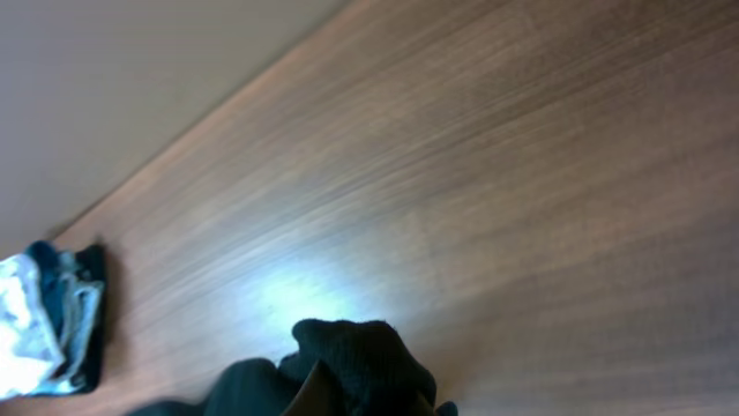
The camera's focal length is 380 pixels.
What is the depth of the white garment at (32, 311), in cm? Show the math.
Actual size ~ 19.7 cm
Edges: (32, 260), (32, 391)
Apparent size = 391 - 260 = 131 px
Depth = focal length * actual size / apparent size = 380 * 19.7 / 131 = 57.1 cm
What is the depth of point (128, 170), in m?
0.674
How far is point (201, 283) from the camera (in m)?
0.547
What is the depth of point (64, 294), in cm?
60.6
